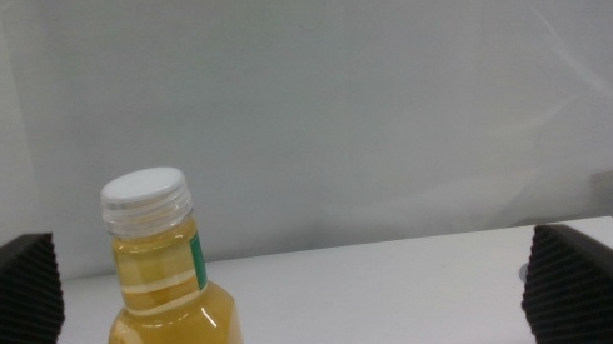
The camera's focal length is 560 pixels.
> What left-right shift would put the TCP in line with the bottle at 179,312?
4.7cm to the left.
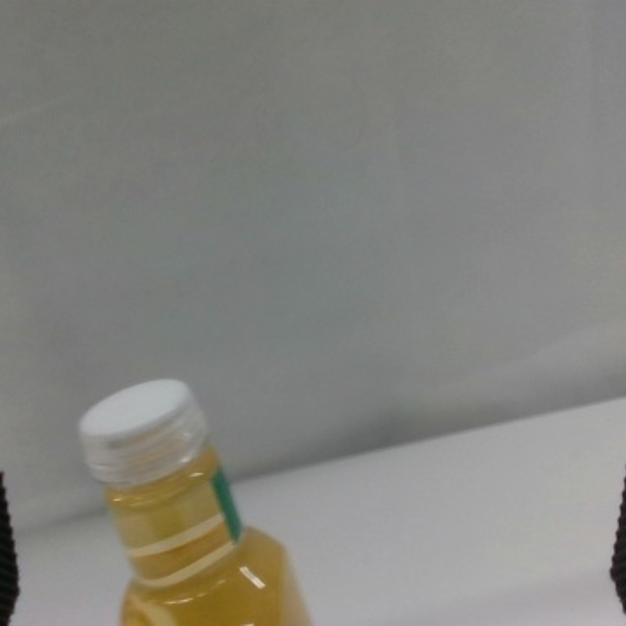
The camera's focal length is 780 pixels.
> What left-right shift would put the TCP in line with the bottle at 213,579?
3.1cm to the left.
